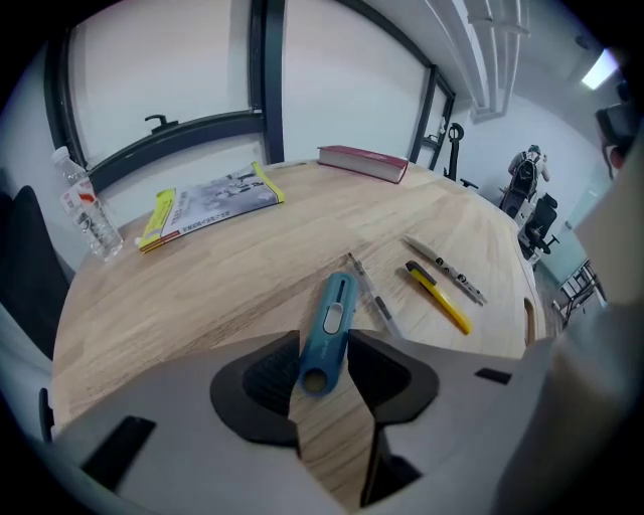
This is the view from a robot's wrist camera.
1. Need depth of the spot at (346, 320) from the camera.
11.3 centimetres.
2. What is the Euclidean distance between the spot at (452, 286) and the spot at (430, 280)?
4.9 centimetres.
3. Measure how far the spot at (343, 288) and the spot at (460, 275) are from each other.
15.9 centimetres.
